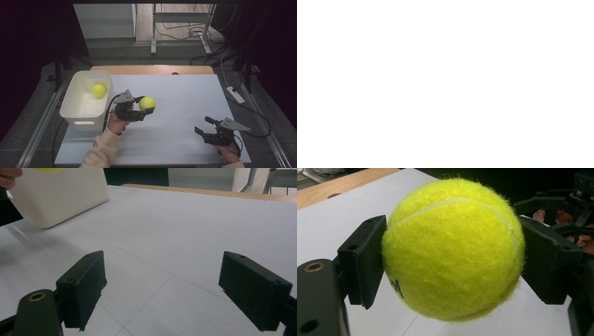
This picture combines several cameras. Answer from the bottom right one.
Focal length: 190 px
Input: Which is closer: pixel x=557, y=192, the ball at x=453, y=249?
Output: The ball at x=453, y=249 is in front.
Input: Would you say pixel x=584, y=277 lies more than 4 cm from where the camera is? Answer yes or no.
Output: Yes
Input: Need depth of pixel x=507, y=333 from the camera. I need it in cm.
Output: The camera is 25.1 cm from pixel x=507, y=333.
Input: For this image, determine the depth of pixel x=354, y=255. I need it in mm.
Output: About 68 mm from the camera.
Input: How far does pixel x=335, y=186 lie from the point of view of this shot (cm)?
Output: Approximately 45.3 cm.
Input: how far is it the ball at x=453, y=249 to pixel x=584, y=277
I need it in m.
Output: They're about 0.047 m apart.
